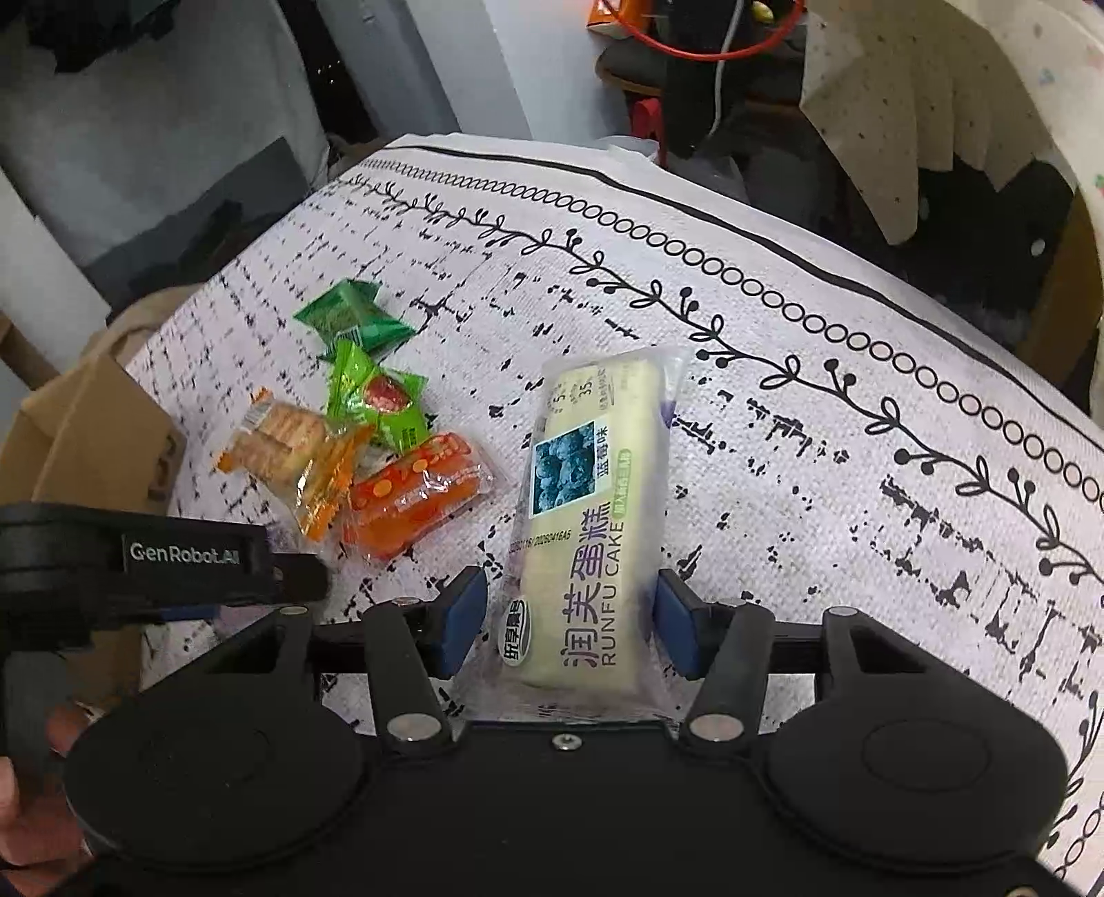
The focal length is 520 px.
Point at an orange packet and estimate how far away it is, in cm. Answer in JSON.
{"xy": [412, 496], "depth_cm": 17.0}
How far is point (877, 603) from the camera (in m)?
0.13
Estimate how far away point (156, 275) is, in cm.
113.9
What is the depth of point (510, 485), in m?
0.19
